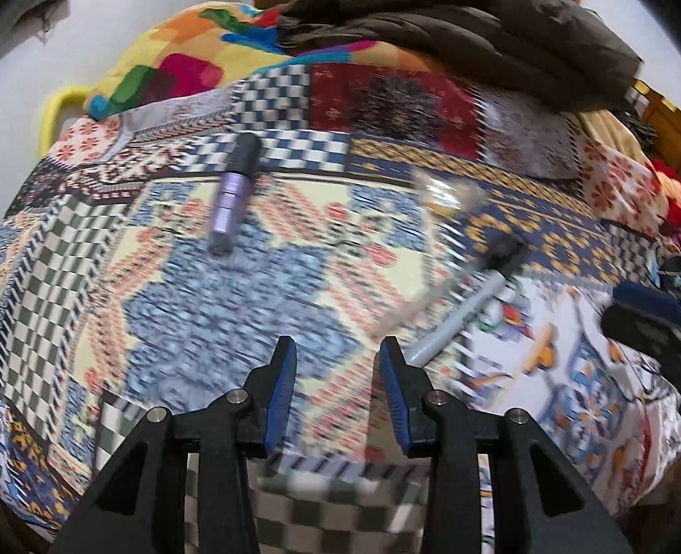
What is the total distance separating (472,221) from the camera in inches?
6.93

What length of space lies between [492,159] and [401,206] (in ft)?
0.638

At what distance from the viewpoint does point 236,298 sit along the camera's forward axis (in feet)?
0.453

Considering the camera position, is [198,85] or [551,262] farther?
[198,85]

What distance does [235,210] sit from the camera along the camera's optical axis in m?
0.149

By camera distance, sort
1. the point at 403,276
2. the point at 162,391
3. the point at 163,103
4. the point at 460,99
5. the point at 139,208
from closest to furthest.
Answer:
1. the point at 162,391
2. the point at 403,276
3. the point at 139,208
4. the point at 460,99
5. the point at 163,103

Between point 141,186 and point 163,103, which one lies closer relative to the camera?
point 141,186

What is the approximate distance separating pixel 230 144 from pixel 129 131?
31.4 centimetres

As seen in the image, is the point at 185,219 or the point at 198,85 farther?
the point at 198,85

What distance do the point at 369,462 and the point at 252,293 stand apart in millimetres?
102

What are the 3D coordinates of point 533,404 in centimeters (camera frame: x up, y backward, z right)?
(-7.1, -11.4, 10.8)

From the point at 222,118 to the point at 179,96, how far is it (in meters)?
0.125

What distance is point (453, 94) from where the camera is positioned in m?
0.251

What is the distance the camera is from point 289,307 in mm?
137

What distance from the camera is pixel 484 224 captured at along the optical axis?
0.175 m

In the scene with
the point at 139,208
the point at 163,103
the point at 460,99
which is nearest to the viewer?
the point at 139,208

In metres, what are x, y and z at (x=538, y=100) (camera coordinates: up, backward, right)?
(0.227, -0.231, 0.257)

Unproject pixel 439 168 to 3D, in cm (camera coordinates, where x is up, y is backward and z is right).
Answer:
(8.8, -20.3, 8.1)

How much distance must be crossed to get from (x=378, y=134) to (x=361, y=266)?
8.59 inches

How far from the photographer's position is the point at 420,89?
257 millimetres

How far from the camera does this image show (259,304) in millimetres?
137

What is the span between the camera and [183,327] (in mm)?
128

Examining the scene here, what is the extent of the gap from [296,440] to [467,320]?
0.103 m
